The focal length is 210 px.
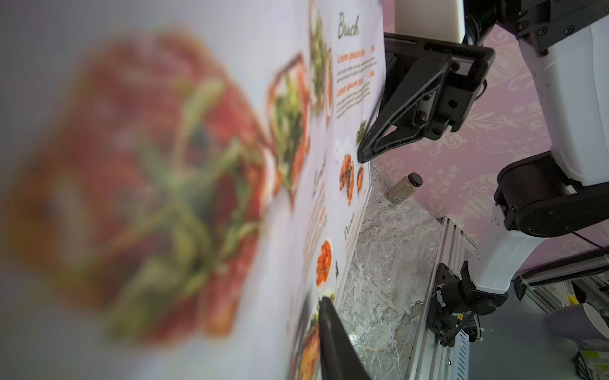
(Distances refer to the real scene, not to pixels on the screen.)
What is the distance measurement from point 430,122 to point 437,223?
0.680 meters

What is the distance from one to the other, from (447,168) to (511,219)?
444 mm

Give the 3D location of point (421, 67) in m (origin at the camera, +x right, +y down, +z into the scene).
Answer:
(0.088, -0.083, 0.157)

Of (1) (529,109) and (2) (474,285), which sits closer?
(2) (474,285)

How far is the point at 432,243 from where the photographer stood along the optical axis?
668 millimetres

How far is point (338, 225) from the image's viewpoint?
13.9 centimetres

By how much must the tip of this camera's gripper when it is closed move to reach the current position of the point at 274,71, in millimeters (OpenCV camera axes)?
(-6, -74, -48)

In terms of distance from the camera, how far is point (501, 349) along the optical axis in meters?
0.549

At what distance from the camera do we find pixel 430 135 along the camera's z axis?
19.7 centimetres

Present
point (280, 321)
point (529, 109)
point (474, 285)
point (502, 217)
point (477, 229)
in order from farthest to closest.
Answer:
1. point (477, 229)
2. point (529, 109)
3. point (474, 285)
4. point (502, 217)
5. point (280, 321)

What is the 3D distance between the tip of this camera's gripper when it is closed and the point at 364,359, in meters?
0.423

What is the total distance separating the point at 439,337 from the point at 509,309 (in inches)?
13.74

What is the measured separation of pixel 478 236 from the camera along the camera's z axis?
0.756m

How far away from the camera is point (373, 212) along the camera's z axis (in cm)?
64.2

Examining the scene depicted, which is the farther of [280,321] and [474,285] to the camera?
[474,285]

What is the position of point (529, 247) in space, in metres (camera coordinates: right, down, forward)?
(0.357, 0.089, 0.333)

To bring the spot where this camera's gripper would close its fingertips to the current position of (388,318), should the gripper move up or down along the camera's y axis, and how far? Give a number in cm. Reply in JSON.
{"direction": "down", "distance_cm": 22.4}

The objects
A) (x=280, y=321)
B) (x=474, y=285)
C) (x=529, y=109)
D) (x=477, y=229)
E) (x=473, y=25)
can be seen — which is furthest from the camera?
(x=477, y=229)

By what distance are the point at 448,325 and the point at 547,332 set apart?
0.454 metres

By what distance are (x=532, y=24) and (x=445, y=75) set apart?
0.330ft

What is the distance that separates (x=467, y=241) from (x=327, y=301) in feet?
2.919

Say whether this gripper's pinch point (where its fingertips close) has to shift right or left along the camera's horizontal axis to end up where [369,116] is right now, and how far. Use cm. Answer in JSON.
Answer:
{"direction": "right", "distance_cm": 5.2}

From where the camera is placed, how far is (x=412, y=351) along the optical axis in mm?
455

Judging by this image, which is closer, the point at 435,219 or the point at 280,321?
the point at 280,321

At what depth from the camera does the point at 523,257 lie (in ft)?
1.152

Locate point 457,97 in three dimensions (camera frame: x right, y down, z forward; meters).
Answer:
(0.127, -0.069, 0.175)

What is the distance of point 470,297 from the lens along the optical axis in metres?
0.468
